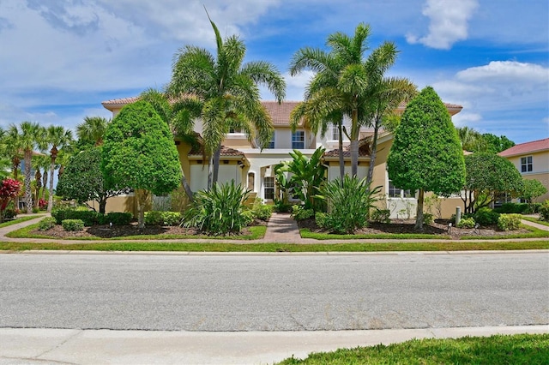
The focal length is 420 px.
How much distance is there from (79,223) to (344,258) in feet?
39.4

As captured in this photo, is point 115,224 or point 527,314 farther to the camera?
point 115,224

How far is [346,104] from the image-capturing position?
66.6ft

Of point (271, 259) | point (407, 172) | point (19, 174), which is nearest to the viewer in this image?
point (271, 259)

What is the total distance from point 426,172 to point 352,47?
6923 millimetres

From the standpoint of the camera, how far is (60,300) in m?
7.68

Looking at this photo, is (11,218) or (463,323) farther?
(11,218)

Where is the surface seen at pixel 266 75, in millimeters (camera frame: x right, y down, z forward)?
(-395, -5180, 20312)

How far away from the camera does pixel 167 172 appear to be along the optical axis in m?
17.4

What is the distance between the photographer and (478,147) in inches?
1444

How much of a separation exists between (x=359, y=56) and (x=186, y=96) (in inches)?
339

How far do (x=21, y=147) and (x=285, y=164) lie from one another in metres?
21.6

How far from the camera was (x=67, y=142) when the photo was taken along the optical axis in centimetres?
3569

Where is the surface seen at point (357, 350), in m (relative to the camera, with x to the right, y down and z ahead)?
(0.97, 1.98, 4.92)

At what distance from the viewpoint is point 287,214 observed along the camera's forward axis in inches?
1064

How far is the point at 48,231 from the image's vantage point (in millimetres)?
18344

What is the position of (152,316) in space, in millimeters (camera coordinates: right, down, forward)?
(-1953, 2145, 6691)

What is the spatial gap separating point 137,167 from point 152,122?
2181 millimetres

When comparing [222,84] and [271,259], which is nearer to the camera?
[271,259]

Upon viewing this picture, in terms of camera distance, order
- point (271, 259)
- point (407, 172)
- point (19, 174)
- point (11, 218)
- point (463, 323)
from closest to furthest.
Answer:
point (463, 323), point (271, 259), point (407, 172), point (11, 218), point (19, 174)

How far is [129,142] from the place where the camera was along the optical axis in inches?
674

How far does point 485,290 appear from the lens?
864 cm

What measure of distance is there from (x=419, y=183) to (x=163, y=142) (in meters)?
11.0
